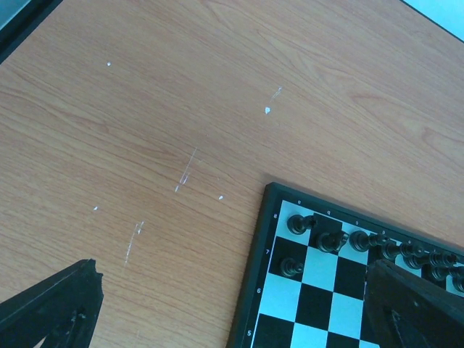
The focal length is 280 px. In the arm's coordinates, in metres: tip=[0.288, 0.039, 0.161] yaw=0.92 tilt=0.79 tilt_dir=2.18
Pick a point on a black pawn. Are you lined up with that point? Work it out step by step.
Black pawn: pixel (291, 267)
Where the gripper would land if lowered straight down: (180, 270)
Gap right in the picture ~ 0.087 m
Gap up in the picture ~ 0.002 m
Picture right, in the arm's axes = (cos(yaw), sin(yaw)) = (cos(0.92), sin(0.92)) = (0.606, 0.796)
Picture up, in the arm's axes = (-sin(yaw), cos(yaw)) = (-0.796, 0.606)
Move = gap right * picture right + gap up * picture up = 0.087 * (0.606, 0.796) + 0.002 * (-0.796, 0.606) = (0.051, 0.070) m
Goal = tip + move = (0.288, 0.039) + (0.051, 0.070) = (0.339, 0.109) m
Distance to move = sqrt(0.051**2 + 0.070**2) = 0.087 m
Lined up (within 0.02 m)? 0.087 >= 0.02, so no
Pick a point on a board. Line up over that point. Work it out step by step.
Board: pixel (313, 308)
Where the gripper would land if lowered straight down: (180, 270)
Gap right in the picture ~ 0.111 m
Gap up in the picture ~ -0.031 m
Picture right, in the arm's axes = (cos(yaw), sin(yaw)) = (cos(0.92), sin(0.92)) = (0.606, 0.796)
Picture up, in the arm's axes = (-sin(yaw), cos(yaw)) = (-0.796, 0.606)
Move = gap right * picture right + gap up * picture up = 0.111 * (0.606, 0.796) + (-0.031) * (-0.796, 0.606) = (0.092, 0.070) m
Goal = tip + move = (0.288, 0.039) + (0.092, 0.070) = (0.380, 0.109) m
Distance to move = sqrt(0.092**2 + 0.070**2) = 0.116 m
Already lined up (within 0.02 m)? 0.116 >= 0.02, so no
